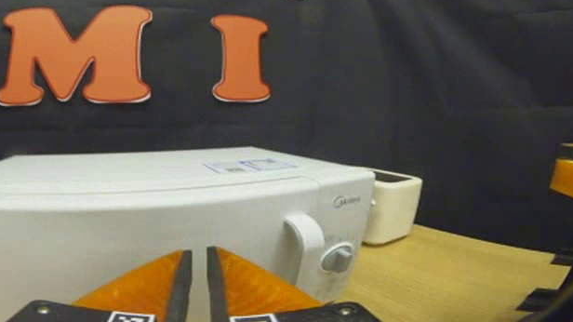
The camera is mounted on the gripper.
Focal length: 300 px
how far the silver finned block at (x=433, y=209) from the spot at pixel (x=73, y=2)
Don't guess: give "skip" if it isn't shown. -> skip
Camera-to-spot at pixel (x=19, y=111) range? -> 445 mm.
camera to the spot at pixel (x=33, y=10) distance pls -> 414 mm.
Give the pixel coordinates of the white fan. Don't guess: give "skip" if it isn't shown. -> skip
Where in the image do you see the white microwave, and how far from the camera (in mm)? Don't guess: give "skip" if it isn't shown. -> (x=116, y=221), 168 mm
